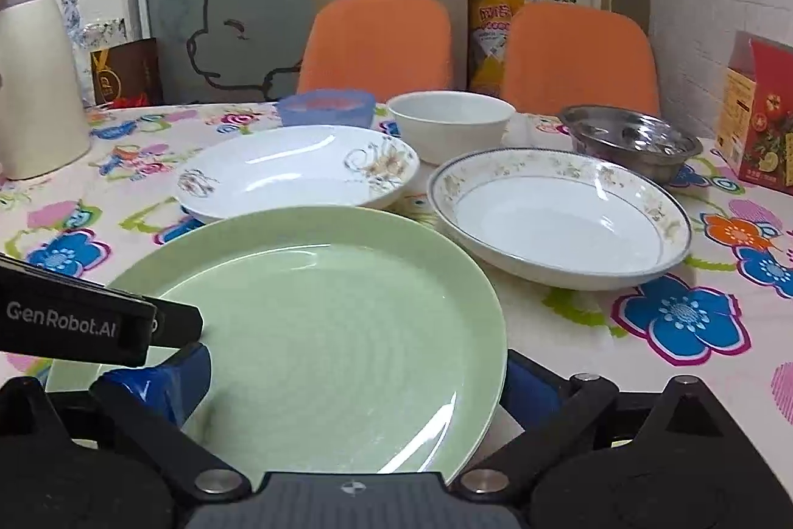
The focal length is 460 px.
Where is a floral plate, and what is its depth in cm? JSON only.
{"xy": [299, 165], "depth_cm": 38.3}
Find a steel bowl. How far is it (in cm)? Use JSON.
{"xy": [667, 143], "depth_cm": 35.0}
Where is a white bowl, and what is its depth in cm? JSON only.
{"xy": [444, 124], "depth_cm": 34.6}
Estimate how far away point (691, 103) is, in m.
0.85
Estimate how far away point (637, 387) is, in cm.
16.8
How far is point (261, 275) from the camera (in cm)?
19.3
